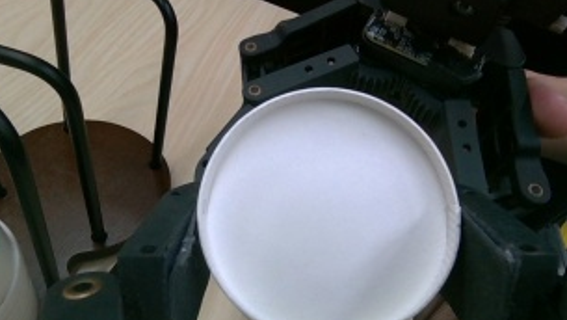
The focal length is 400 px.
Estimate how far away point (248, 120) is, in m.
0.084
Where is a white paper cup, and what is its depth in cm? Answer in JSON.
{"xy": [328, 214], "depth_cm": 8.5}
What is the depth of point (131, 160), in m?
0.272
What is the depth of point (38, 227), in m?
0.159
